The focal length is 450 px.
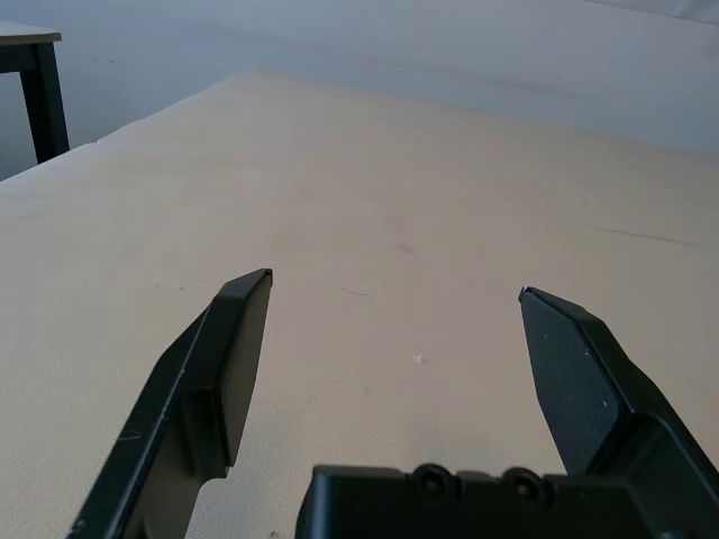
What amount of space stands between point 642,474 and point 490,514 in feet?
0.141

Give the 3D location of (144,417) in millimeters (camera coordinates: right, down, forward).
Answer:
(-34, 23, 70)

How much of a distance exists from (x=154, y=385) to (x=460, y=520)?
5.4 centimetres

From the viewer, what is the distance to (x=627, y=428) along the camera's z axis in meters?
0.079

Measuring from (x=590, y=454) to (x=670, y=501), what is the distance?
0.015m

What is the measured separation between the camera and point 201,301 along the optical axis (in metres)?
0.246

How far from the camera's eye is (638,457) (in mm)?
80

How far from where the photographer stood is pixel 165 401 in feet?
0.242

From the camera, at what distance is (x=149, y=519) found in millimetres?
63

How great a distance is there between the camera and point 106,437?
0.171 metres

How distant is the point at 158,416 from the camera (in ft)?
0.233

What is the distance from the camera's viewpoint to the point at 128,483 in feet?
0.198

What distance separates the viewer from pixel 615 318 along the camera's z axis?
30.0 centimetres

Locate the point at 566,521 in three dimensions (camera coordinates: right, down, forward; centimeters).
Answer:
(2.6, 3.2, 5.5)

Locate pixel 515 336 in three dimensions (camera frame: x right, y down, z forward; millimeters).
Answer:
(93, 39, 266)
